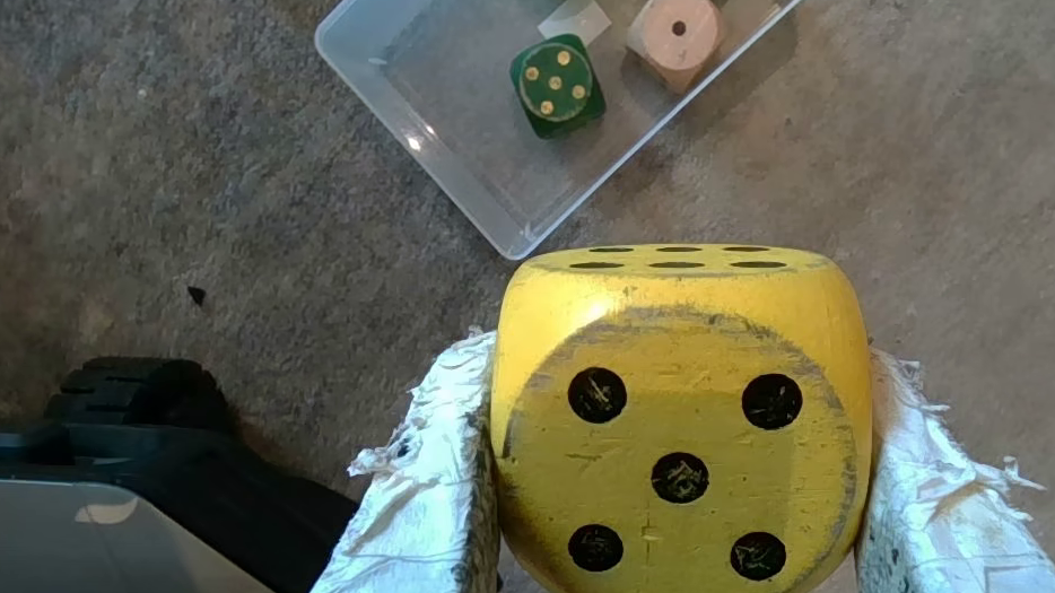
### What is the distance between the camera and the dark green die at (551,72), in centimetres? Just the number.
45.0

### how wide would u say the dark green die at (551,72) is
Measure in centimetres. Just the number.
4.8

